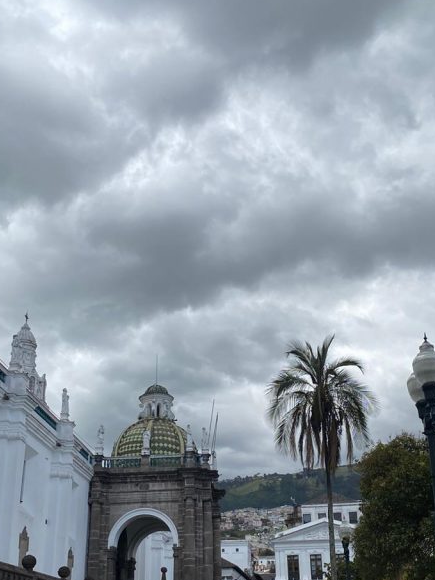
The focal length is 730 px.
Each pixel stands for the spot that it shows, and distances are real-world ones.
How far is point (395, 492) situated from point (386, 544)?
179 cm

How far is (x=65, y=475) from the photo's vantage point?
129 feet

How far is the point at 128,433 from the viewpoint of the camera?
51011 millimetres

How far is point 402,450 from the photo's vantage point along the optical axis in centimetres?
2375

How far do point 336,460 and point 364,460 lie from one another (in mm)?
1184

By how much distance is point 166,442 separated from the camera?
4942cm

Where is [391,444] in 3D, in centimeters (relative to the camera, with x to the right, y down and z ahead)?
(597, 532, 2450)

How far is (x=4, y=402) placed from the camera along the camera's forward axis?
3252cm

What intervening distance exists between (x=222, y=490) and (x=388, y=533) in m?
25.3

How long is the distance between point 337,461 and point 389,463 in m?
2.36

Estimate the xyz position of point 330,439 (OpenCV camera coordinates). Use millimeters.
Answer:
(4080, 5425, 25809)

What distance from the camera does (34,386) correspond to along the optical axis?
1494 inches

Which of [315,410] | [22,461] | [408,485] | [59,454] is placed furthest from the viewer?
[59,454]

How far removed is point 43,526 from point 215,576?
12.2 meters

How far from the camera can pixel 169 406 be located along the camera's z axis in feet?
186

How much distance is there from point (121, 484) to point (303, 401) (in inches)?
893

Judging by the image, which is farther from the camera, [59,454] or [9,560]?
[59,454]

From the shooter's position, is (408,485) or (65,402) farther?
(65,402)

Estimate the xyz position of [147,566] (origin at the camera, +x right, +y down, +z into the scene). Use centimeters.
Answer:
(-603, 2385, 6060)

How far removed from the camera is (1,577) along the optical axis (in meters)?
17.5

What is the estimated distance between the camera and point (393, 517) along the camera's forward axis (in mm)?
22553

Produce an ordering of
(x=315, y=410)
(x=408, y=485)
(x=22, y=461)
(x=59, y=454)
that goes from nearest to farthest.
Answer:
(x=408, y=485), (x=315, y=410), (x=22, y=461), (x=59, y=454)

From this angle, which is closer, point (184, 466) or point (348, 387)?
point (348, 387)
